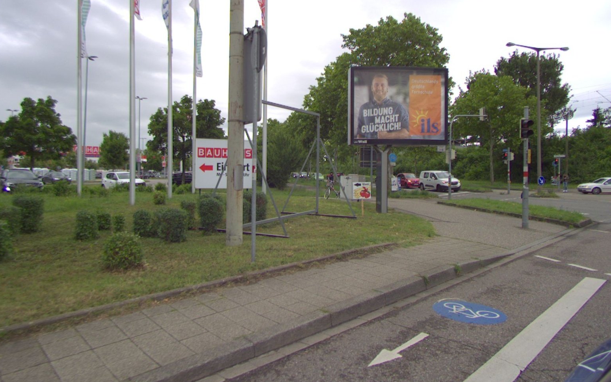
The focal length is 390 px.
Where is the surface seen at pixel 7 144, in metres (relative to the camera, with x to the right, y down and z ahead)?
(-25.00, -3.75, 30.96)

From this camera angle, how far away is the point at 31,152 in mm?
33308

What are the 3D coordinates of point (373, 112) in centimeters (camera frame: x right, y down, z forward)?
(252, -283, 1468)

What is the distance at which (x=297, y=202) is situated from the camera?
15.2 metres

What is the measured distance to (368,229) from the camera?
910 centimetres

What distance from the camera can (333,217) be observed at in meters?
11.5

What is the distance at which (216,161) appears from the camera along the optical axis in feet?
53.0

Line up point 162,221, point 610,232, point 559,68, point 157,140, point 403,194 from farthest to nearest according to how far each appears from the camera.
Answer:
point 559,68 → point 157,140 → point 403,194 → point 610,232 → point 162,221

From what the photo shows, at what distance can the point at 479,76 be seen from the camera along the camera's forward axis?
45.9m

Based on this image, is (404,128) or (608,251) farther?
(404,128)

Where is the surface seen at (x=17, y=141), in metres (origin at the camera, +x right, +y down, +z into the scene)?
(-25.87, -4.23, 33.20)

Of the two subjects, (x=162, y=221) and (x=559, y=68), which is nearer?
(x=162, y=221)

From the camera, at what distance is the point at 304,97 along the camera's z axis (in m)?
45.8

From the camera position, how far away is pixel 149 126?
94.9 ft

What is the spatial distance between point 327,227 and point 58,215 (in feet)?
23.7

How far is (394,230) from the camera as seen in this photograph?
9.03 m

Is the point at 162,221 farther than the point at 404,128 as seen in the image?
No

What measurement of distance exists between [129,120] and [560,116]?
2141 inches

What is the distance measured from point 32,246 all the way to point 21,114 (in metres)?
33.6

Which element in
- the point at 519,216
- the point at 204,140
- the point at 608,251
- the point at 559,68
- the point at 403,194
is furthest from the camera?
the point at 559,68

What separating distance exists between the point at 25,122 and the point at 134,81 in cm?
2527

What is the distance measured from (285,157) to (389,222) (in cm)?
2174

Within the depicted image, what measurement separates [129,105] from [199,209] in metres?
6.89
